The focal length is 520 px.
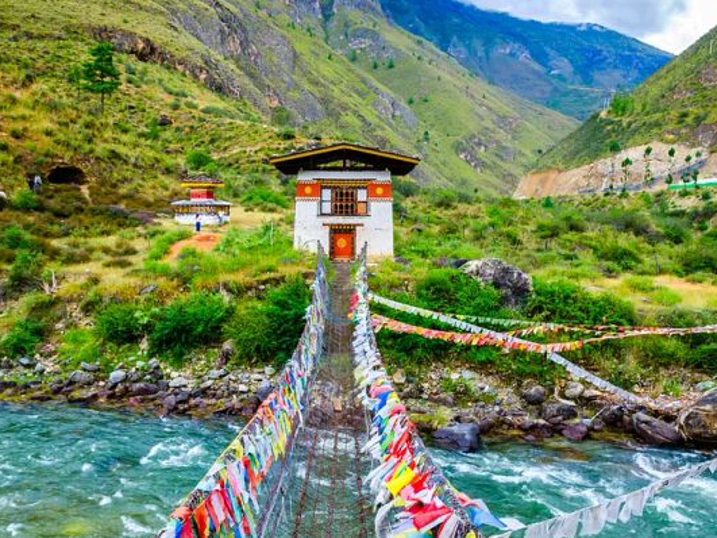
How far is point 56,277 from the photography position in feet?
58.2

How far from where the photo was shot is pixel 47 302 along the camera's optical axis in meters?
16.3

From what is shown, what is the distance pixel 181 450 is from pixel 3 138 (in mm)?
27128

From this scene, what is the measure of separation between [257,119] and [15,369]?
55903mm

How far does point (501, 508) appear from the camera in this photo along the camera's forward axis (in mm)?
8996

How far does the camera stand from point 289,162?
2069 centimetres

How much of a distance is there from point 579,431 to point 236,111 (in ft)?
193

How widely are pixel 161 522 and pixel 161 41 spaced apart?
71.9m

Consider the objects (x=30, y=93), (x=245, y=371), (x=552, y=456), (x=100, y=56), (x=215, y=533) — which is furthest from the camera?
(x=100, y=56)

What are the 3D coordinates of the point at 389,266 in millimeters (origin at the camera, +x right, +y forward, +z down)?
(1063, 18662, -73)

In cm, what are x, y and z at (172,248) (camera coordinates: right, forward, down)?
(-786, 2123, -88)

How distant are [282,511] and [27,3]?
7159cm

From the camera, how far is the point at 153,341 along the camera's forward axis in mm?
14959

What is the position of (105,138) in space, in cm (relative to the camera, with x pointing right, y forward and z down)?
(-1796, 3548, -926)

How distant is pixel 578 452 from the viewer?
11.3 metres

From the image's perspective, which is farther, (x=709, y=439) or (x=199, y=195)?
(x=199, y=195)

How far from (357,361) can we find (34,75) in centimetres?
4713

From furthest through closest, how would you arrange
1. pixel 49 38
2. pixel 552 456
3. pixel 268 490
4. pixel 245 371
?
1. pixel 49 38
2. pixel 245 371
3. pixel 552 456
4. pixel 268 490

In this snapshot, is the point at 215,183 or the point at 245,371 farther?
the point at 215,183

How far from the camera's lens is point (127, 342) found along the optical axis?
1526 cm

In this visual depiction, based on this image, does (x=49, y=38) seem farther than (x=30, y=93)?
Yes

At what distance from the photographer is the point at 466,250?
71.6ft

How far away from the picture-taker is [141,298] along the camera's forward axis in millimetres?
16427
